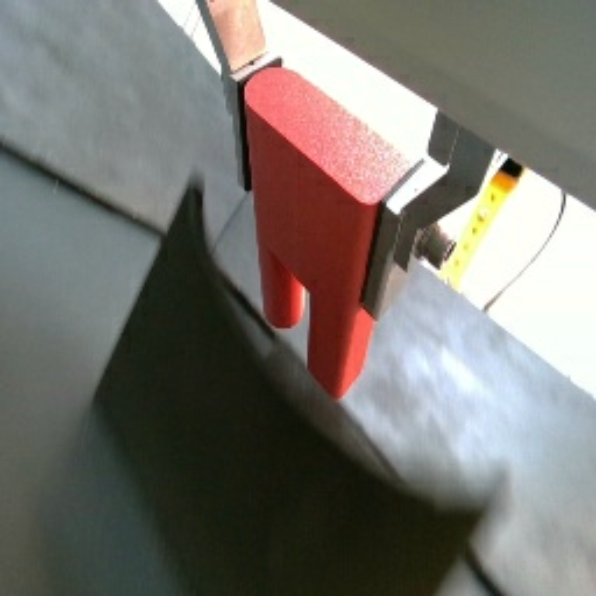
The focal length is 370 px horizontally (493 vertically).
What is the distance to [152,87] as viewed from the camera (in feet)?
1.264

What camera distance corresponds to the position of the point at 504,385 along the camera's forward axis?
13.61 inches

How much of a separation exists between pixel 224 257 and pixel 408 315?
0.217m

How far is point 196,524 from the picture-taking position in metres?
0.109

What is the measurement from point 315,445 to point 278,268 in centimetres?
9.4

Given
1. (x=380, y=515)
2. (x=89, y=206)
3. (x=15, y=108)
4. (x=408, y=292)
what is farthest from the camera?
(x=408, y=292)

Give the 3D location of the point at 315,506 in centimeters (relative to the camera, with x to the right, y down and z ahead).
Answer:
(0.6, 3.9, 9.1)

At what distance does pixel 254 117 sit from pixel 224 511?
3.80 inches

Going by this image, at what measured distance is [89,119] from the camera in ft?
1.043

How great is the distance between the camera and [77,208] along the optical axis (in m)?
0.285

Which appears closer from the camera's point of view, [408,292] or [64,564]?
[64,564]

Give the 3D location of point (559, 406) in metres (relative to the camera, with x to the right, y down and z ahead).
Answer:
(0.249, 0.074, 0.335)

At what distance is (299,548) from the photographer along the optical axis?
0.092m

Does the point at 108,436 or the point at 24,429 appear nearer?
the point at 24,429

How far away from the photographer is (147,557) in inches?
4.17

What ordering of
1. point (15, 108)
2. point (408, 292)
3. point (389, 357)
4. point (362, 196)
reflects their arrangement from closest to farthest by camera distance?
point (362, 196) < point (15, 108) < point (389, 357) < point (408, 292)

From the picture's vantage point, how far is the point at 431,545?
0.077m

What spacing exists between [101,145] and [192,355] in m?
0.274

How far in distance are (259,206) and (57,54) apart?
26.3 centimetres

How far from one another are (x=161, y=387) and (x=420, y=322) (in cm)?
32.0

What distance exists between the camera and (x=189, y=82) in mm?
437

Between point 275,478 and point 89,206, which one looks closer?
point 275,478

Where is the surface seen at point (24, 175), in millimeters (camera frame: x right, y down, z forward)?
(-195, -68, 263)
